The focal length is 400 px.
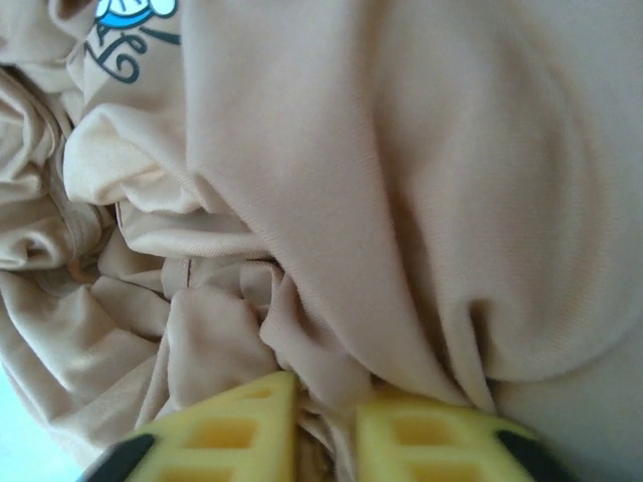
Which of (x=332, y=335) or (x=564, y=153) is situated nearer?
(x=564, y=153)

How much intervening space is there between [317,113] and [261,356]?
0.185ft

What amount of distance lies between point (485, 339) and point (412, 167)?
0.032 meters

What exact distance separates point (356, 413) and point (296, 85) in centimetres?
6.0

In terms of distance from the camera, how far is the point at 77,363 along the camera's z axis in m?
0.126

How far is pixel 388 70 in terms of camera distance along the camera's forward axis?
0.209 feet

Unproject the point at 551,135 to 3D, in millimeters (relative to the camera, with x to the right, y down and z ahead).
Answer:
(33, -15, 55)

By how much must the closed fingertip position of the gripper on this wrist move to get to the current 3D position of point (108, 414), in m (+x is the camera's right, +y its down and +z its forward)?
(-0.065, 0.017, 0.026)

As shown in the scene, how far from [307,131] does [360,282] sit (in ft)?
0.090

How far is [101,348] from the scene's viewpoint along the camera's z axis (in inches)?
5.11

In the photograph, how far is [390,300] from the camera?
0.223 feet

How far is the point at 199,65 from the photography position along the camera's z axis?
0.077 meters

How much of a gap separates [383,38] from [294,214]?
0.104ft

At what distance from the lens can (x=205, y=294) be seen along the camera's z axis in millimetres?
100

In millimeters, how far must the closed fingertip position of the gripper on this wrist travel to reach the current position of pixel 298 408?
15

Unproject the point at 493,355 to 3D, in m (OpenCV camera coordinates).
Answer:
(0.030, 0.019, 0.067)

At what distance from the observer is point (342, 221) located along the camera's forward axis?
6.7 centimetres

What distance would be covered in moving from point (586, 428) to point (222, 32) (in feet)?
0.309

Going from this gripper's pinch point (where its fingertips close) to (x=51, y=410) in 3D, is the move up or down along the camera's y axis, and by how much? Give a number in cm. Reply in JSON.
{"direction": "down", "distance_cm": 1.8}

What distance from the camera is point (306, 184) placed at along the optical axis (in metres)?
0.067

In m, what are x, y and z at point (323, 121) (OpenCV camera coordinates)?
(0.001, -0.020, 0.065)

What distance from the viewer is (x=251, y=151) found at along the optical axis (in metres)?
0.071

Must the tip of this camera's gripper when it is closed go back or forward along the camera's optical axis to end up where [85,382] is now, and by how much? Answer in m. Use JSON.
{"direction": "forward", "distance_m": 0.033}
